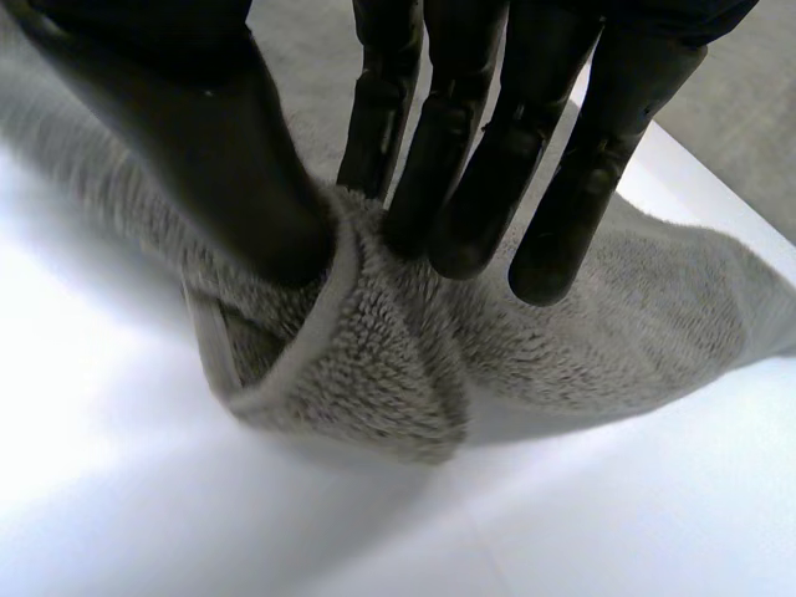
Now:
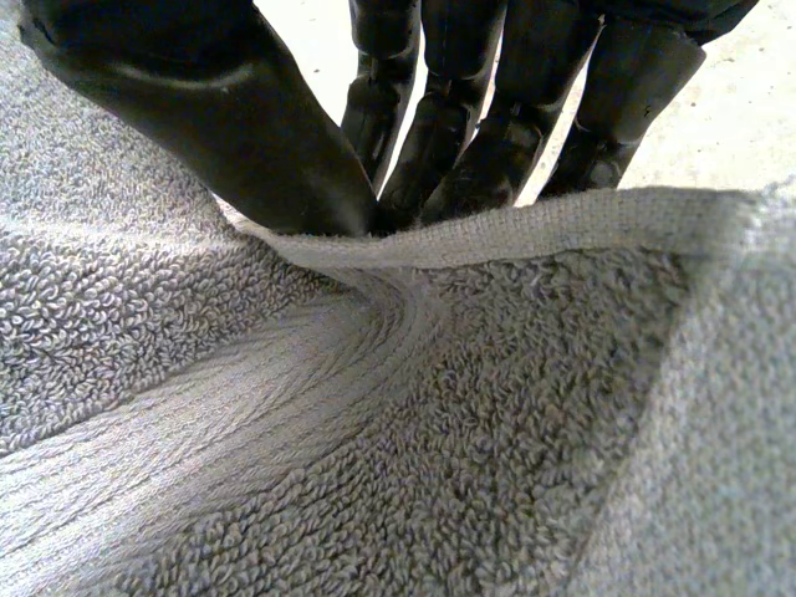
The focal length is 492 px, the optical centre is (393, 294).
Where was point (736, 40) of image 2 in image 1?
out of view
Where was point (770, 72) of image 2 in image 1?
out of view
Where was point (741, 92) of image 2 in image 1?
out of view
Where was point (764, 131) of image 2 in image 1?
out of view
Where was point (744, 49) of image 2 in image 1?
out of view
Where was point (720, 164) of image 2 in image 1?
out of view
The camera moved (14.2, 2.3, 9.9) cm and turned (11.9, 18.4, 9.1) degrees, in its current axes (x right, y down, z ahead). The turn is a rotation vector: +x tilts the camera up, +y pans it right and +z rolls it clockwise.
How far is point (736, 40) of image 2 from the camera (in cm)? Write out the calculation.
Same point in image 1: out of view, so can't triangulate
Depth by eye ≈ 38.5 cm
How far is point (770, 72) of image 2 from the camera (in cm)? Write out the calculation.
Same point in image 1: out of view, so can't triangulate
Depth by eye ≈ 37.5 cm
